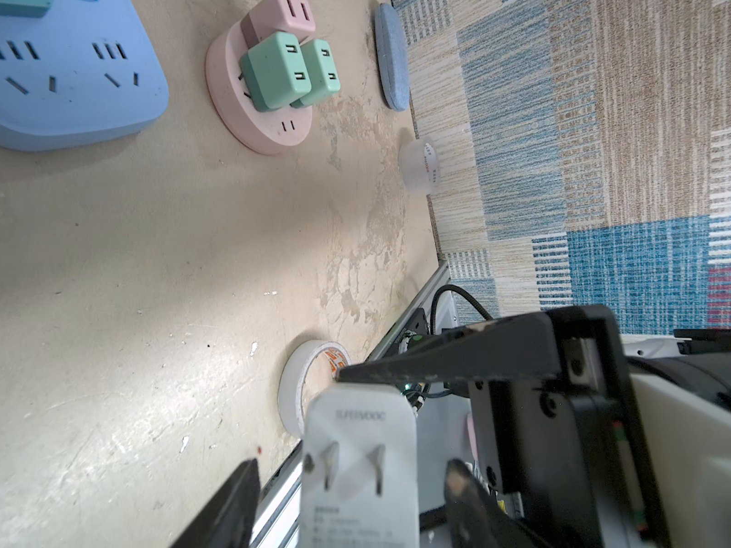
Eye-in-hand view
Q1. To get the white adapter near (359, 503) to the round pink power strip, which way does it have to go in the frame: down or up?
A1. up

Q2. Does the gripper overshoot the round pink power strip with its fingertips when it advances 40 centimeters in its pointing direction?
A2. yes

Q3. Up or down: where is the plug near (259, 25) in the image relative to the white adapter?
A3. up

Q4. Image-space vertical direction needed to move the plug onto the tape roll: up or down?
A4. down

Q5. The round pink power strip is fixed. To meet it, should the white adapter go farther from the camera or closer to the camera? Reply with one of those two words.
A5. farther

